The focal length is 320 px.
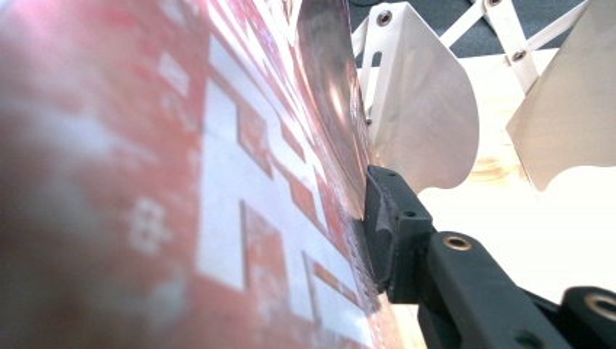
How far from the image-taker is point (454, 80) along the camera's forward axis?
158mm

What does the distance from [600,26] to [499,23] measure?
0.057 m

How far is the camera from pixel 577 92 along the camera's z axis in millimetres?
220

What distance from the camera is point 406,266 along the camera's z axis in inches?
3.33

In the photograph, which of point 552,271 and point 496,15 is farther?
point 552,271

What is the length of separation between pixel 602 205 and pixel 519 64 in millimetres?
150

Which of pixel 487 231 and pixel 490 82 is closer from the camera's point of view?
pixel 487 231

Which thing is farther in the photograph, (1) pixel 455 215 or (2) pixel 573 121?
(1) pixel 455 215

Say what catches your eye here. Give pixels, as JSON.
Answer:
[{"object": "cover", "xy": [180, 191]}]

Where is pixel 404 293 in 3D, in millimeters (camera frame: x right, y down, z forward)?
(26, 32, 86)

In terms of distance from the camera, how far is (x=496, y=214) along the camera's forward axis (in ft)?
0.904

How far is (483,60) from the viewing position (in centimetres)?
38.8

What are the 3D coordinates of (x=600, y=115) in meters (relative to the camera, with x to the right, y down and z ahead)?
(0.190, -0.039, 0.203)

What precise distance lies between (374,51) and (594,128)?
15.6 cm

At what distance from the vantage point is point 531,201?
0.281m

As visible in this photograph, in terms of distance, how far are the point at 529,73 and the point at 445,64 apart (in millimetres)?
145

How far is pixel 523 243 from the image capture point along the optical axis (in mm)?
260

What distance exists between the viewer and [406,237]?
0.270 ft
